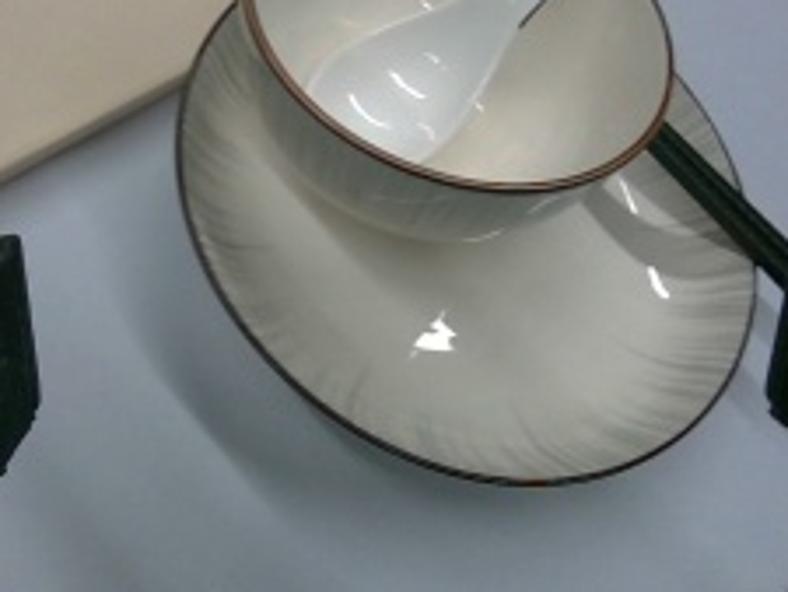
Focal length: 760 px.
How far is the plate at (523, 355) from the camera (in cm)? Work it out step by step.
True size: about 16.1 cm
Edge pixels: (180, 191), (731, 376)
Size in the image = sqrt((731 - 180)^2 + (376 - 191)^2) = 581 px
Distance = focal length * true size / size in the image = 760 * 16.1 / 581 = 21.1 cm
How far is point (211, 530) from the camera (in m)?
0.188
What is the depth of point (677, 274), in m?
0.245
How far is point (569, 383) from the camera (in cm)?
22.2
